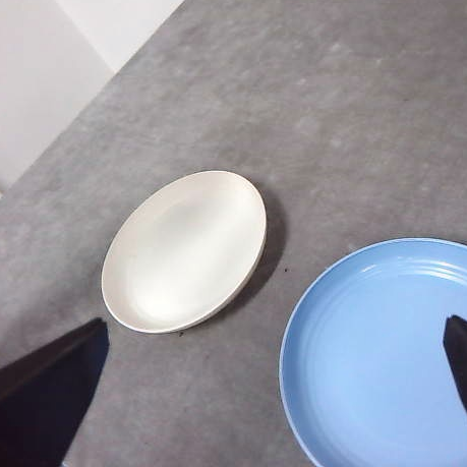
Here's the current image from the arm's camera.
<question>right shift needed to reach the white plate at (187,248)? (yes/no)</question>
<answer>no</answer>
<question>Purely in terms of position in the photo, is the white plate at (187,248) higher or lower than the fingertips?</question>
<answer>higher</answer>
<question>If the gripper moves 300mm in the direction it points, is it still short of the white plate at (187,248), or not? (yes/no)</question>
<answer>yes</answer>
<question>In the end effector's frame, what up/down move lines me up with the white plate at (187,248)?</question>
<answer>142mm down</answer>
